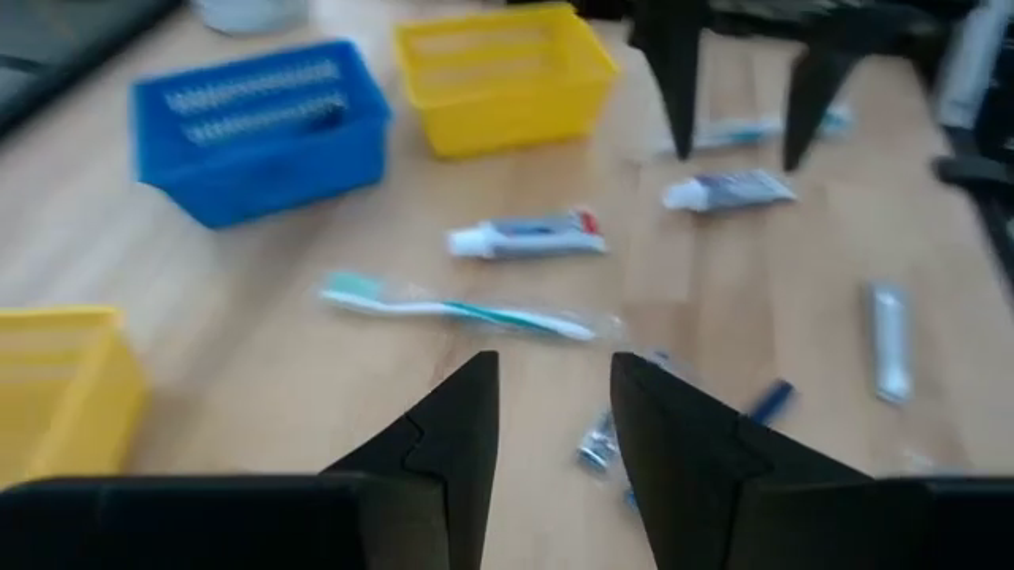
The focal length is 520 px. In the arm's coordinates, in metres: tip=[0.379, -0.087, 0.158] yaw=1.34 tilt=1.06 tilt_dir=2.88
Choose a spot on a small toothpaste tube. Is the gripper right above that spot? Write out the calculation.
Small toothpaste tube: at (509, 238)
Where the gripper would land: (515, 562)
Offset right in the picture ≈ -0.004 m
Offset up in the picture ≈ 0.176 m
Picture right, in the arm's axes = (cos(yaw), sin(yaw)) = (cos(1.34), sin(1.34)) = (0.229, 0.973)
Picture up, in the arm's axes = (-sin(yaw), cos(yaw)) = (-0.973, 0.229)
Move = offset right · picture right + offset up · picture up = -0.004 · (0.229, 0.973) + 0.176 · (-0.973, 0.229) = (-0.172, 0.036) m
Target = tip + move = (0.379, -0.087) + (-0.172, 0.036) = (0.207, -0.051) m
Distance to move = √((-0.172)² + 0.036²) = 0.176 m
Lined up (within 0.02 m)? 0.176 ≥ 0.02, so no
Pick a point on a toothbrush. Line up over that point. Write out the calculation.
Toothbrush: at (354, 290)
Where the gripper would land: (515, 562)
Offset right in the picture ≈ -0.095 m
Offset up in the picture ≈ 0.139 m
Picture right, in the arm's axes = (cos(yaw), sin(yaw)) = (cos(1.34), sin(1.34)) = (0.229, 0.973)
Picture up, in the arm's axes = (-sin(yaw), cos(yaw)) = (-0.973, 0.229)
Move = offset right · picture right + offset up · picture up = -0.095 · (0.229, 0.973) + 0.139 · (-0.973, 0.229) = (-0.157, -0.061) m
Target = tip + move = (0.379, -0.087) + (-0.157, -0.061) = (0.222, -0.148) m
Distance to move = √((-0.157)² + (-0.061)²) = 0.168 m
Lined up before moving (within 0.02 m)? 0.168 ≥ 0.02, so no
